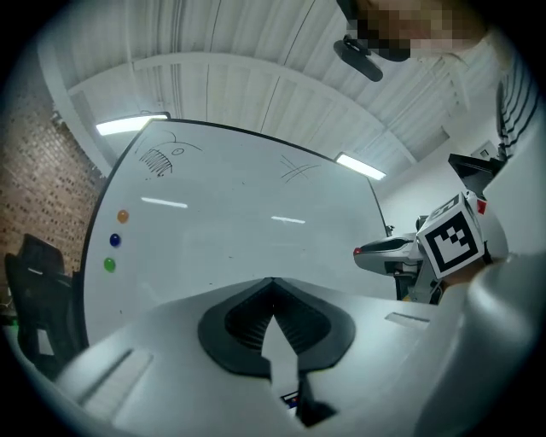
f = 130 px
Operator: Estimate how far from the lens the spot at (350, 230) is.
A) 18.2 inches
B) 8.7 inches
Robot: A
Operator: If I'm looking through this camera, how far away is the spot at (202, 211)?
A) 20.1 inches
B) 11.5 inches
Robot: B
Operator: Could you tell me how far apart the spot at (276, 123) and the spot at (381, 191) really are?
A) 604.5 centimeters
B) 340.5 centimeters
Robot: B
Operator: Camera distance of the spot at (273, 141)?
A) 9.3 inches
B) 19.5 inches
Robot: B
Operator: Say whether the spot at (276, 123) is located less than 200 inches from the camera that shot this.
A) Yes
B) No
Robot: A
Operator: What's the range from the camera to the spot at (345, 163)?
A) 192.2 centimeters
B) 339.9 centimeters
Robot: A
